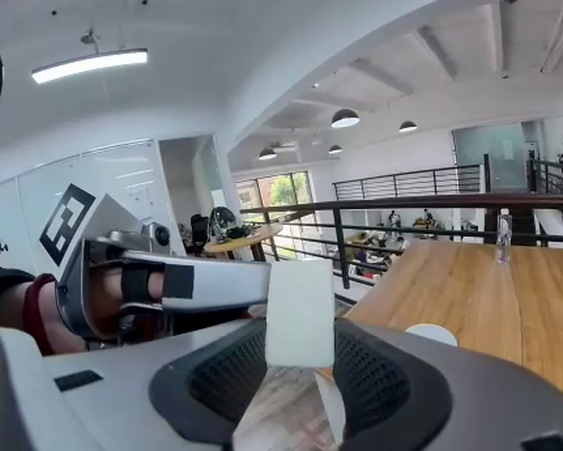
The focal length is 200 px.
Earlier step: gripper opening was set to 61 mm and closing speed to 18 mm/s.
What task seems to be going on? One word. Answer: Grasping
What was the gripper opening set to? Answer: The gripper opening was set to 61 mm.
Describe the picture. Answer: A hand-held gripper holds a pale rectangular block near a wooden table, in a bright white room with dark railings and hanging lamps.
Which one is deeper in the image, point (126,205) or point (327,45)? Answer: My answer is point (126,205).
Please estimate how far point (431,224) lies from the spot near (301,314). Answer: I'd say 8.45 m.
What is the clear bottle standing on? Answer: The clear bottle is on the wooden table.
